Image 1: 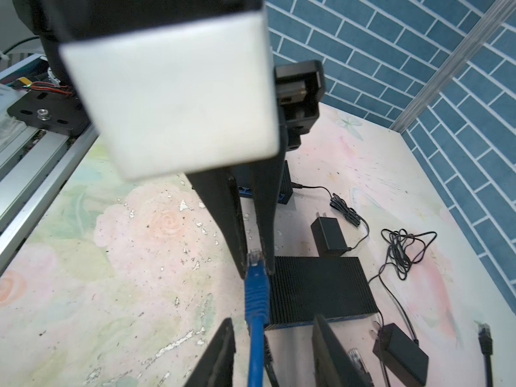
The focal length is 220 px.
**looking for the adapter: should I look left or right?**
right

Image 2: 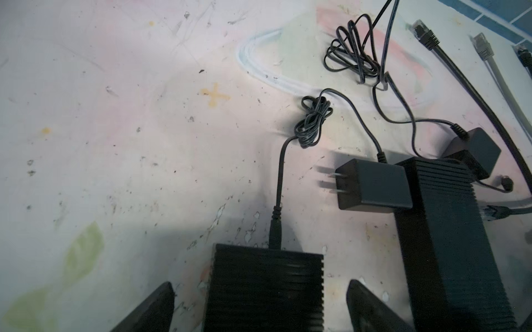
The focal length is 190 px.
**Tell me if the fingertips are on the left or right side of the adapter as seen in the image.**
left

